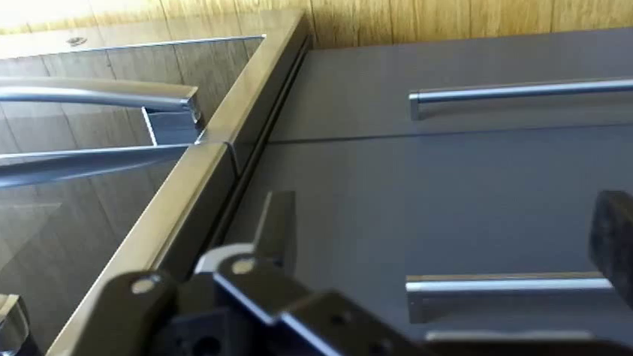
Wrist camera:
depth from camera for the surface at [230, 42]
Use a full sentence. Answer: In this image, the depth of the surface at [230, 42] is roughly 859 millimetres.
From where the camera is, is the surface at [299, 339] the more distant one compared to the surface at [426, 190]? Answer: No.
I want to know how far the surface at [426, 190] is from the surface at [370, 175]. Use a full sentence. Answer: The actual distance between the surface at [426, 190] and the surface at [370, 175] is close to 64 millimetres.
